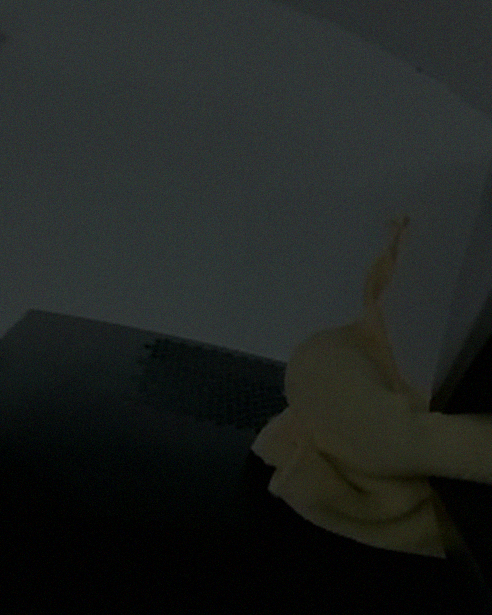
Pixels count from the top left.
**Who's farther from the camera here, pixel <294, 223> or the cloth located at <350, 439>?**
Pixel <294, 223>.

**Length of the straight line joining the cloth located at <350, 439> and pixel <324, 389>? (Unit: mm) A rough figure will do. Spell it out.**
Twenty-one millimetres.

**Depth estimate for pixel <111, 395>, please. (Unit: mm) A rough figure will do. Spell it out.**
One hundred nineteen millimetres.

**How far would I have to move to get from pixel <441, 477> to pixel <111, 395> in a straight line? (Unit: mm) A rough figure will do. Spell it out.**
One hundred twenty-two millimetres.

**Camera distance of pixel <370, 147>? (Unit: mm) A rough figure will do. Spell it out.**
Three hundred ninety-eight millimetres.

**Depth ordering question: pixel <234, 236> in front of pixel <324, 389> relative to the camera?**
No.

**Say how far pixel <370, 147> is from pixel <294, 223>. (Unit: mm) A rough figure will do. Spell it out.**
One hundred thirty millimetres.

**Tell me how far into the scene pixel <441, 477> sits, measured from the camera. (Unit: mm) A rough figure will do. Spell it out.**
Eighty millimetres.

